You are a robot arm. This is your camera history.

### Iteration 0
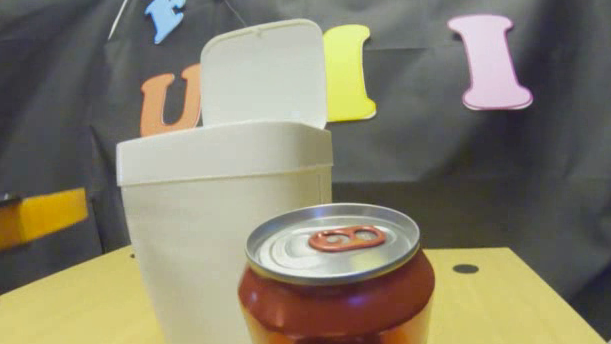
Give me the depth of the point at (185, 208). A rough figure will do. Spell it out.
eleven inches
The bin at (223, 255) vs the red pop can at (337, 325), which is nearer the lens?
the red pop can
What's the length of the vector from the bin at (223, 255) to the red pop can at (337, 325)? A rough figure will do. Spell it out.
nine inches

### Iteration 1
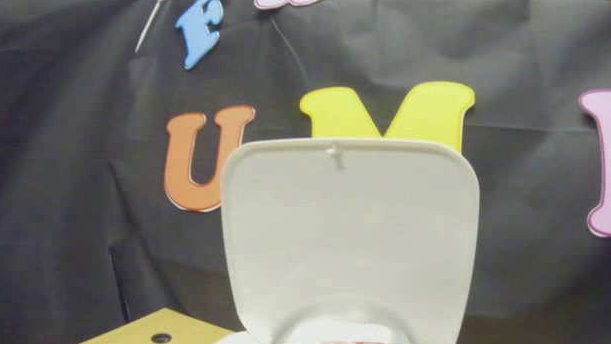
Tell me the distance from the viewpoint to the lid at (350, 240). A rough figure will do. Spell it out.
nine inches
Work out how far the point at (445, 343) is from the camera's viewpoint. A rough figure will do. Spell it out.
seven inches
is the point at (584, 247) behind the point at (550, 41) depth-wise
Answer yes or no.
no
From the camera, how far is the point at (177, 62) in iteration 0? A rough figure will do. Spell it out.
forty inches
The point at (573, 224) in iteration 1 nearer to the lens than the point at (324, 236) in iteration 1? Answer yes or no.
no
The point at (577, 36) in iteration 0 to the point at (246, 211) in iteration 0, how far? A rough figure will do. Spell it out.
thirty-four inches
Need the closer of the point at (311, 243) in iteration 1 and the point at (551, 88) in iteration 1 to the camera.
the point at (311, 243) in iteration 1
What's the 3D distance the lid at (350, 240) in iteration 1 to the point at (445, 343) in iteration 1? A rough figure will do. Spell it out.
five inches
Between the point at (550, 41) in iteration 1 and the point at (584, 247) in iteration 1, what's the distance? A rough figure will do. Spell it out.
eighteen inches
